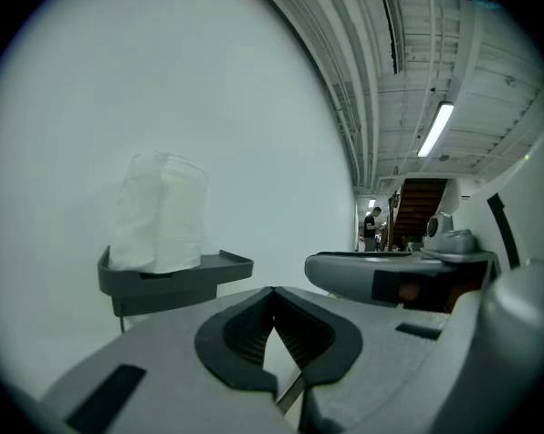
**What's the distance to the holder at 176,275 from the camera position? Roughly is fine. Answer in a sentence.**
The camera is separated from the holder at 176,275 by 9 centimetres.

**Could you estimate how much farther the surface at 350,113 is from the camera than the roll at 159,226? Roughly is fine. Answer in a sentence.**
The additional distance from the camera to the surface at 350,113, beyond the roll at 159,226, is 124 centimetres.

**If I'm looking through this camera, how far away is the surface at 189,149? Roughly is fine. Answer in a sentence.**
The distance between the lens and the surface at 189,149 is 19 centimetres.

